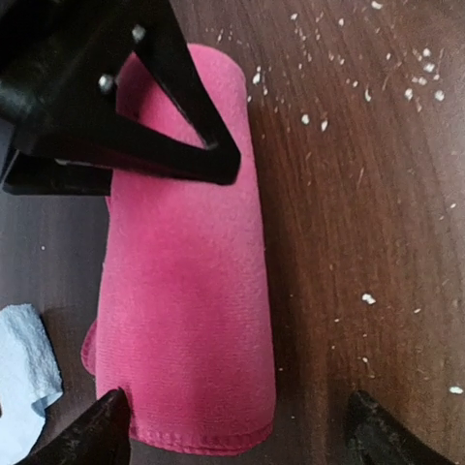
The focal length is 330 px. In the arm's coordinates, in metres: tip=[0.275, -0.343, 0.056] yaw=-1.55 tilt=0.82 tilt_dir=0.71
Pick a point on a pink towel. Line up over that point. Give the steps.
Pink towel: at (182, 338)
Going straight down, the gripper lands at: (242, 408)
Error right in the picture: about -0.016 m
Error up in the picture: about 0.023 m
Picture right, in the arm's axes = (cos(yaw), sin(yaw)) = (cos(-1.55), sin(-1.55)) = (0.021, -1.000)
Picture up, in the arm's axes = (-sin(yaw), cos(yaw)) = (1.000, 0.021)
Move = error right * picture right + error up * picture up = -0.016 * (0.021, -1.000) + 0.023 * (1.000, 0.021) = (0.023, 0.016) m
Goal = tip + move = (0.275, -0.343) + (0.023, 0.016) = (0.298, -0.327) m
Distance to move = sqrt(0.023^2 + 0.016^2) = 0.028 m
Lined up before moving (within 0.02 m)? 0.028 >= 0.02, so no
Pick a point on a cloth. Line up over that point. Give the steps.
Cloth: at (23, 363)
Going straight down, the gripper lands at: (242, 408)
Error right in the picture: about -0.196 m
Error up in the picture: about -0.022 m (measured parallel to the ground, though from here the point appears above the landing spot)
Picture right, in the arm's axes = (cos(yaw), sin(yaw)) = (cos(-1.55), sin(-1.55)) = (0.021, -1.000)
Picture up, in the arm's axes = (-sin(yaw), cos(yaw)) = (1.000, 0.021)
Move = error right * picture right + error up * picture up = -0.196 * (0.021, -1.000) + (-0.022) * (1.000, 0.021) = (-0.026, 0.196) m
Goal = tip + move = (0.275, -0.343) + (-0.026, 0.196) = (0.249, -0.147) m
Distance to move = sqrt((-0.026)^2 + 0.196^2) = 0.198 m
Lined up before moving (within 0.02 m)? 0.198 >= 0.02, so no
